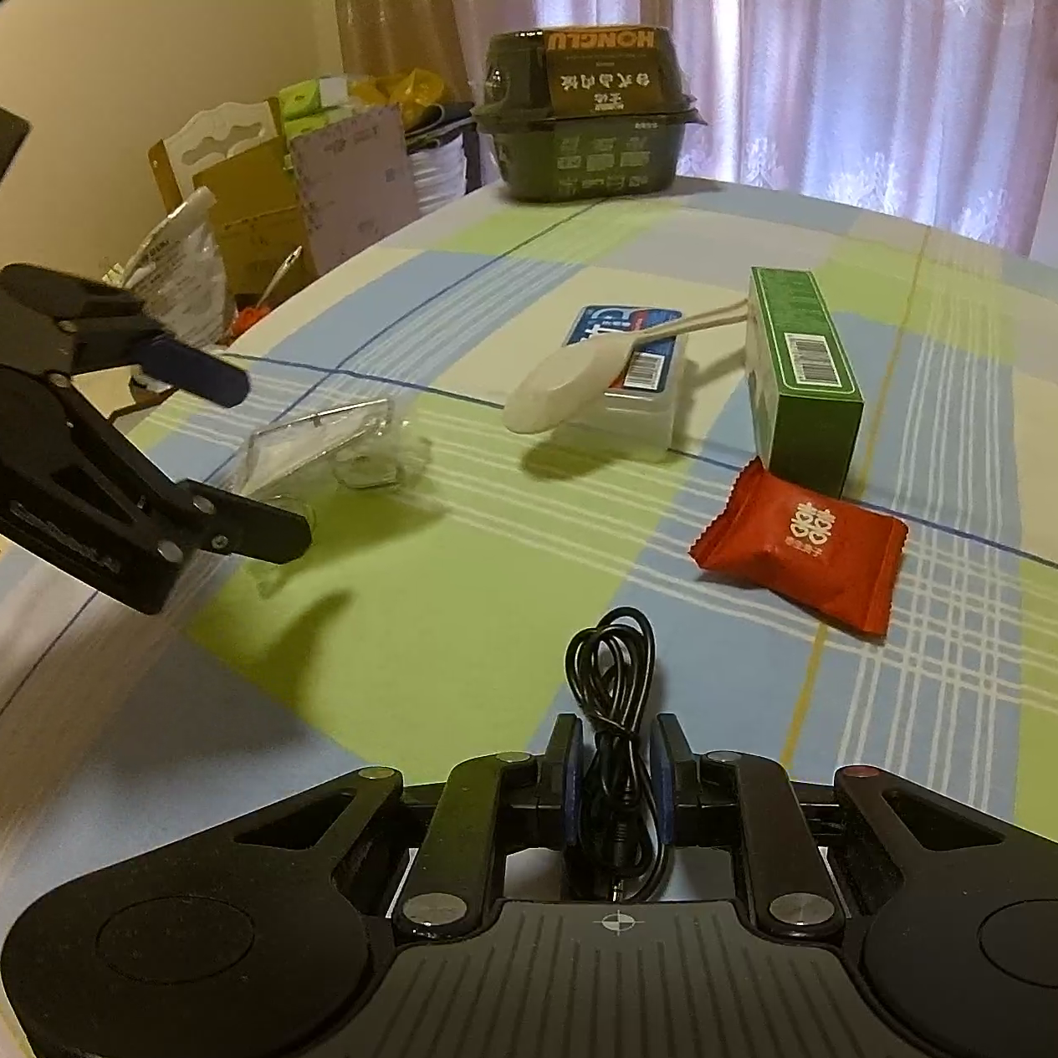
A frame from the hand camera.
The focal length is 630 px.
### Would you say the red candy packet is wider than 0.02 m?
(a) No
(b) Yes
b

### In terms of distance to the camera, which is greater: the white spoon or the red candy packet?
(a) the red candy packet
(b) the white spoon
b

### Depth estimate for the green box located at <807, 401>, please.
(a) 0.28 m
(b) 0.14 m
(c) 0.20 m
c

